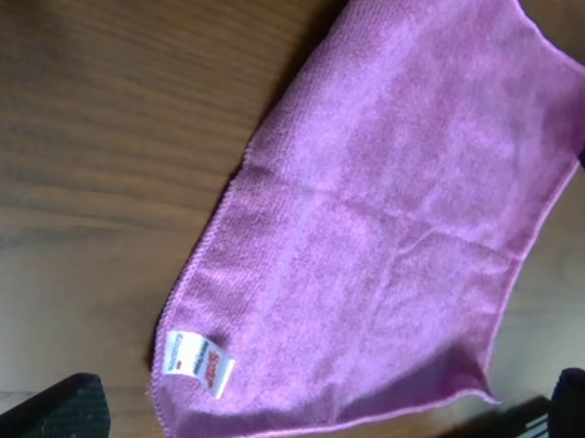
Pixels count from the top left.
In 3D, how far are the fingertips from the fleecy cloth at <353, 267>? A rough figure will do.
It measures 8 inches.
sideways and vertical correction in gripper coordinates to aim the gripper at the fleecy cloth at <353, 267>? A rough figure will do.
Move 1 inch right and 3 inches down.
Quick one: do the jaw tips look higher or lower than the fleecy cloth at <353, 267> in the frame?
The jaw tips are lower in the frame.
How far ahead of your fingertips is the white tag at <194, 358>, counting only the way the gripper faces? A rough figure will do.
About 4 inches.
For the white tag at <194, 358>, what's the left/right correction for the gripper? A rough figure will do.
Close to 2 inches left.
